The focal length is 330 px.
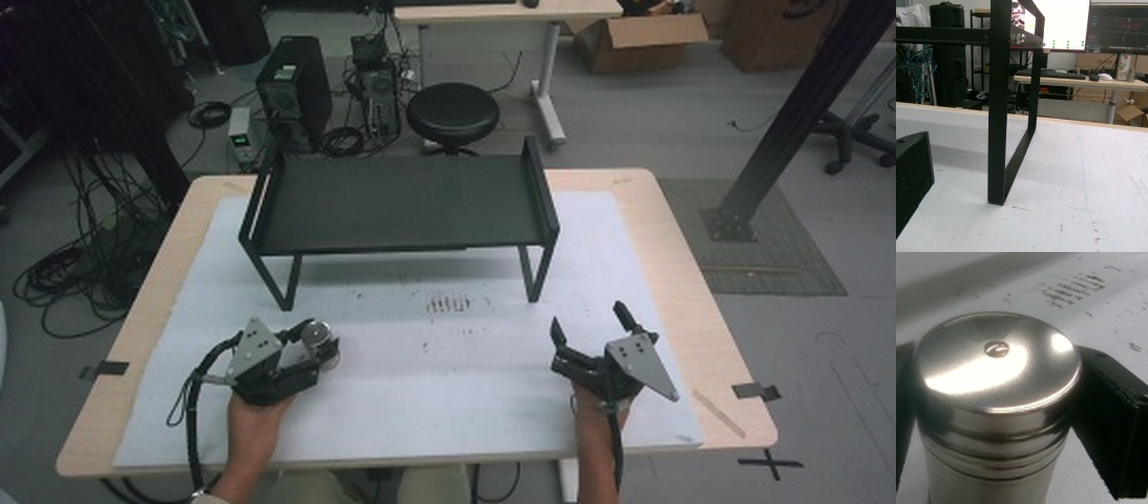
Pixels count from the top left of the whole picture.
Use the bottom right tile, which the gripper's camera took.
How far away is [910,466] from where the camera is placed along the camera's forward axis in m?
0.141

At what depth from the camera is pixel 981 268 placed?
0.993ft

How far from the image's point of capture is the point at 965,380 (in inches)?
2.79

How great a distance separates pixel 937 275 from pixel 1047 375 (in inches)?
9.51

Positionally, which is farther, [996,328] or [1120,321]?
[1120,321]

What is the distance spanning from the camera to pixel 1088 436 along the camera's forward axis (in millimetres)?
91

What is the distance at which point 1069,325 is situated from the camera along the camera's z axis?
0.242m

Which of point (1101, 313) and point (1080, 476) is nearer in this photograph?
point (1080, 476)

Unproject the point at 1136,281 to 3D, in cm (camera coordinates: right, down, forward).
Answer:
(9.8, -8.5, 30.8)

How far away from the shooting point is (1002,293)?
268 millimetres

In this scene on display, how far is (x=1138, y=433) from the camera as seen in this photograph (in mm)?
75

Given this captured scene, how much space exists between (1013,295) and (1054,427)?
20.9 centimetres

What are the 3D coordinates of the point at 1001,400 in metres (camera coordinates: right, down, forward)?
(-0.004, 0.004, 0.068)

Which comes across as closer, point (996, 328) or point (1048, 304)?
point (996, 328)

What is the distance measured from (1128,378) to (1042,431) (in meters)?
0.026

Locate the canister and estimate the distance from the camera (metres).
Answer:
[994, 404], 0.067 metres

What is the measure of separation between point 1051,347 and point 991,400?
25mm

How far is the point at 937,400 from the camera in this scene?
0.067m
